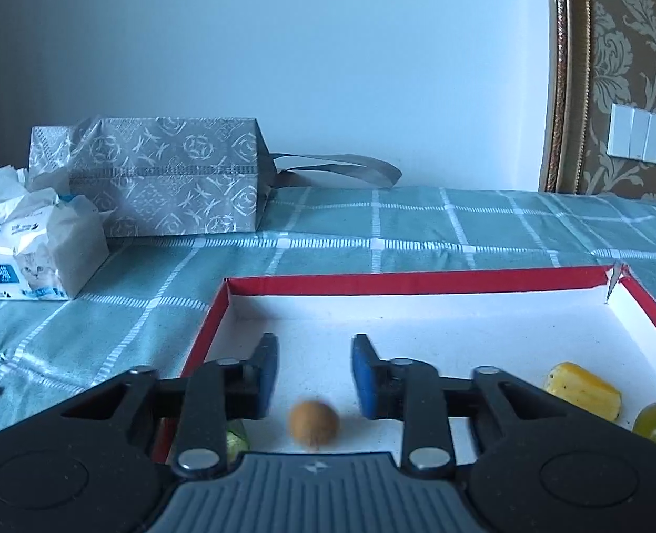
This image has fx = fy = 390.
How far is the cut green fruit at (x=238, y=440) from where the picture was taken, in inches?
6.6 in
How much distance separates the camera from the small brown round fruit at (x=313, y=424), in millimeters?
178 mm
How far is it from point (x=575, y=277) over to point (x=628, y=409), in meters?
0.121 m
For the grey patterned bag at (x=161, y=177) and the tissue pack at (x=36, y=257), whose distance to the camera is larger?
the grey patterned bag
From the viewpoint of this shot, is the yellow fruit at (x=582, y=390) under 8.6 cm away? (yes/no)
no
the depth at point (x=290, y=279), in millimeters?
276 mm
